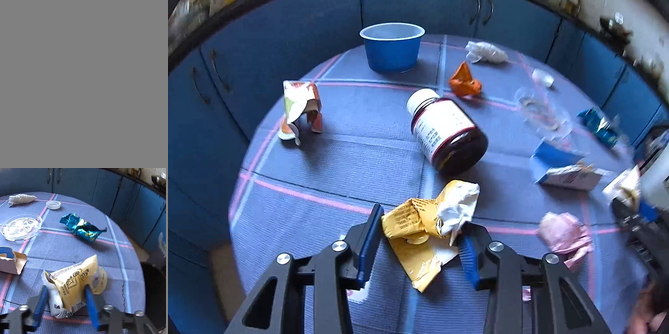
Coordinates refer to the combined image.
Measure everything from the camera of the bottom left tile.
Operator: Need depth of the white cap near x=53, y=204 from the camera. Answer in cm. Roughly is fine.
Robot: 28 cm
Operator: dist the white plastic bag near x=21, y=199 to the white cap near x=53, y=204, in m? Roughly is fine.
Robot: 0.10 m
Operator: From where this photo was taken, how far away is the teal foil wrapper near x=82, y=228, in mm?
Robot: 190 mm
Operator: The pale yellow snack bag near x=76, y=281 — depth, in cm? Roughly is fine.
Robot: 10 cm
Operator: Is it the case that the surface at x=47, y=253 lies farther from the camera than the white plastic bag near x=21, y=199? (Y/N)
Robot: N
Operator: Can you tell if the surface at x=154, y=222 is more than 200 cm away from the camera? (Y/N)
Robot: N
